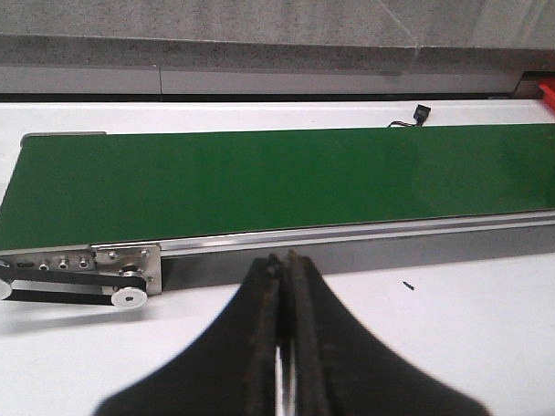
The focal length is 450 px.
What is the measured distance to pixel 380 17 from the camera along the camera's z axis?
0.714 metres

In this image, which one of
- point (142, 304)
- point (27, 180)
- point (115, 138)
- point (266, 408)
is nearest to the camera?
point (266, 408)

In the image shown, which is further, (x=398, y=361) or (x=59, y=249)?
(x=59, y=249)

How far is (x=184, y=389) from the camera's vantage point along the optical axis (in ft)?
0.202

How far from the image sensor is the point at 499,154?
509mm

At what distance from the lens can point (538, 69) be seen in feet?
2.373

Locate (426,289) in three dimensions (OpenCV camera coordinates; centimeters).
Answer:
(14.9, 8.1, 45.2)

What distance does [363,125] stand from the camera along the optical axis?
653 millimetres

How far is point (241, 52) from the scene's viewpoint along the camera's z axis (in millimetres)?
607

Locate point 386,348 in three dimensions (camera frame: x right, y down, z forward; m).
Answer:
(0.018, 0.023, 0.074)

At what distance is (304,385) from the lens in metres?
0.072

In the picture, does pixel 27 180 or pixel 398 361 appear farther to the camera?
pixel 27 180

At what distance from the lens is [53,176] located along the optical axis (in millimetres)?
412

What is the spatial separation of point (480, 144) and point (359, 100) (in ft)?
0.791

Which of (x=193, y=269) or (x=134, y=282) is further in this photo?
(x=193, y=269)

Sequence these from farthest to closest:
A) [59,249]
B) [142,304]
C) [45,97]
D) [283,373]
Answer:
[45,97], [142,304], [59,249], [283,373]

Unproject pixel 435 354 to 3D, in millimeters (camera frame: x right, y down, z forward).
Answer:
(139, 128, 402)

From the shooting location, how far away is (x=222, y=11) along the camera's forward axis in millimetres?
663

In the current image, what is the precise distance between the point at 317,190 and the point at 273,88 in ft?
0.934

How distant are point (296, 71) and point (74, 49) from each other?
29.7cm

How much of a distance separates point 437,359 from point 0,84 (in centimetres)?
61.3

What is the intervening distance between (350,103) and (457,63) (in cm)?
17.6

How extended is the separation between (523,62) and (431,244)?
40.9cm
